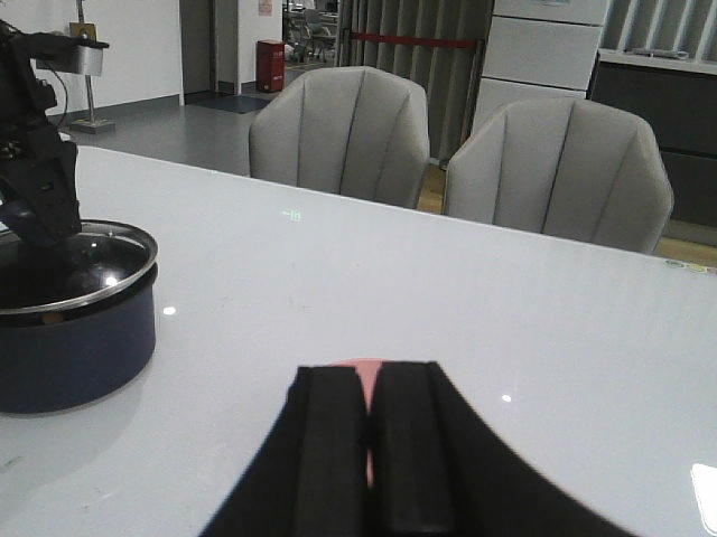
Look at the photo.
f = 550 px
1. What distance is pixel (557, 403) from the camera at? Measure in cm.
Around 51.2 cm
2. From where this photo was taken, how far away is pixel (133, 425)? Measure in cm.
Around 43.7 cm
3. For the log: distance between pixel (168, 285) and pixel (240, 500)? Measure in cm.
Around 60.8 cm
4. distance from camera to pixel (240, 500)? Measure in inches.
Around 2.8 in
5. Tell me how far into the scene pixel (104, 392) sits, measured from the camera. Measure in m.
Around 0.454 m
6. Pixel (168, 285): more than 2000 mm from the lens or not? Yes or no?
No
